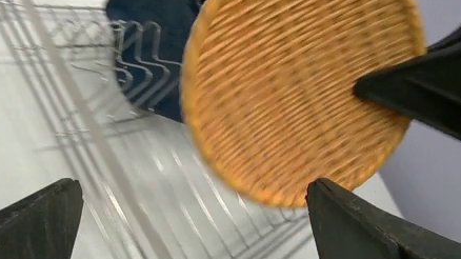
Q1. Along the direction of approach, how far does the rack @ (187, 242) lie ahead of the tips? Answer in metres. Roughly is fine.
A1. around 0.12m

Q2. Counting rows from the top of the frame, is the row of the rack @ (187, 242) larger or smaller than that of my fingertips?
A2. larger

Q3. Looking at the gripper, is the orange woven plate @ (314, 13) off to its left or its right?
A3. right

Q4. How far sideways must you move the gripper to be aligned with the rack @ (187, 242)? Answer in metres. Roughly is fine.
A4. 0.02m left

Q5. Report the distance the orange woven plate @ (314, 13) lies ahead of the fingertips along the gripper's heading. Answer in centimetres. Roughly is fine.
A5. around 15cm

